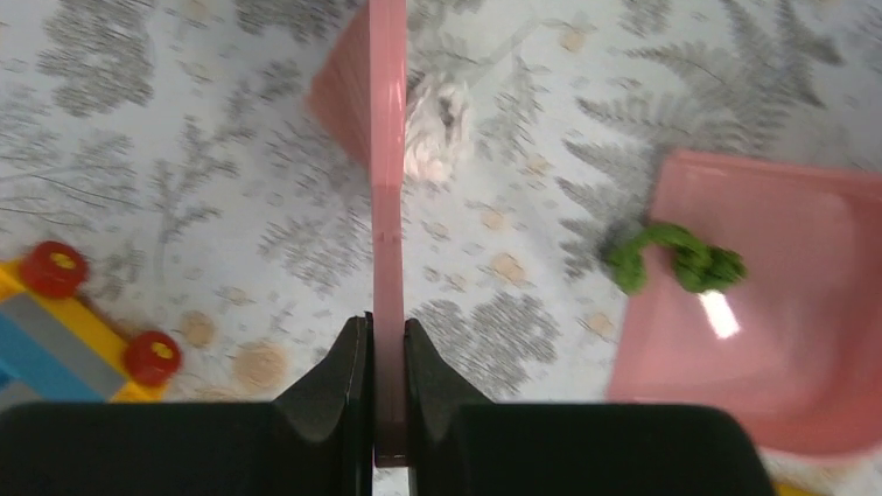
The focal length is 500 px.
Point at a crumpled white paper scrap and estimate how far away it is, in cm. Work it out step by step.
Pixel: (440, 128)
Opposite edges: (434, 183), (441, 74)
Apparent size = sqrt((441 - 434)**2 + (183 - 74)**2) = 109 px
Physical size ~ 5.0 cm
Depth = focal length * physical size / apparent size = 500 * 5.0 / 109 = 22.9 cm
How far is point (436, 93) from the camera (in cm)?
22.0
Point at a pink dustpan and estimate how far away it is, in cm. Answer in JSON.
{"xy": [788, 327], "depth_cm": 26.1}
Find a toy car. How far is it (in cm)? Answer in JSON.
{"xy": [63, 314], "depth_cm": 24.0}
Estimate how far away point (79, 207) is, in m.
0.249
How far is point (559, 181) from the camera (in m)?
0.243
